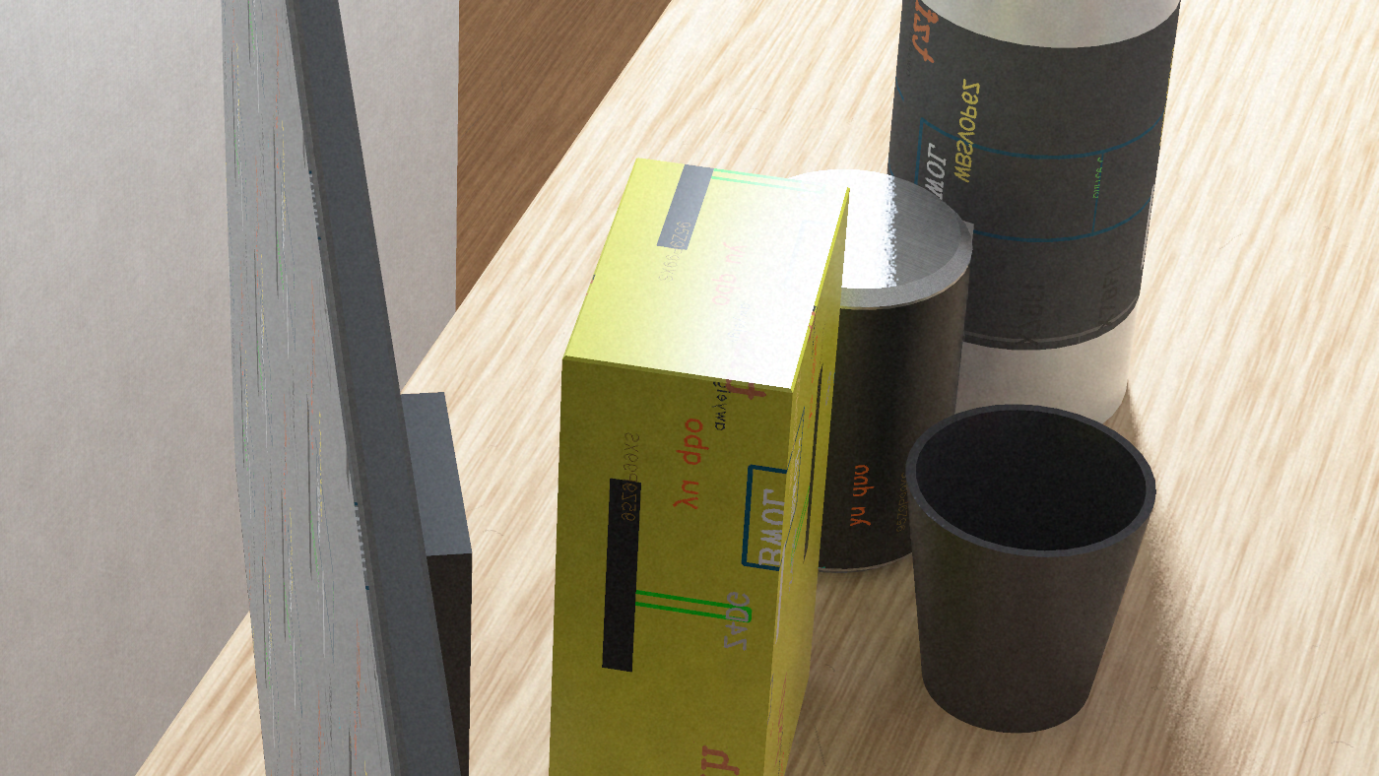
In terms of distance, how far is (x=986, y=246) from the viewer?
4.028ft

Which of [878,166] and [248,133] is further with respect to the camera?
[878,166]

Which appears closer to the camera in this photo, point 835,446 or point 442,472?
point 442,472

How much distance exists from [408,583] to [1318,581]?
720 millimetres

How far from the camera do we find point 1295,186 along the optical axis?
141.1 centimetres

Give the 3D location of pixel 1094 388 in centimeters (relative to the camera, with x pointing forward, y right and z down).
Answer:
(127.1, 13.5, 0.0)

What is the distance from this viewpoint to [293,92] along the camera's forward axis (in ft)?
2.240

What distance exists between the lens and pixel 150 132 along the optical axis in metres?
1.734

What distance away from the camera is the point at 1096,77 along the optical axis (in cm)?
119.1

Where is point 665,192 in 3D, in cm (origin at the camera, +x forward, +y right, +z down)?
(105.9, -0.7, -5.4)

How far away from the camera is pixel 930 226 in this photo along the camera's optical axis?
1.179 m

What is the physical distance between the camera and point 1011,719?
1.152m

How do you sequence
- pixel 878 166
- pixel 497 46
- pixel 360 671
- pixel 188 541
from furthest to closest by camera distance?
1. pixel 497 46
2. pixel 188 541
3. pixel 878 166
4. pixel 360 671

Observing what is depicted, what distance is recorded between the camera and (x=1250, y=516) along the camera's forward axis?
1248mm

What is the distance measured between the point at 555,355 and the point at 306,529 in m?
0.587

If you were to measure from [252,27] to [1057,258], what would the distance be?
45.1cm

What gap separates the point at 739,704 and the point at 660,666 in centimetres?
2.4

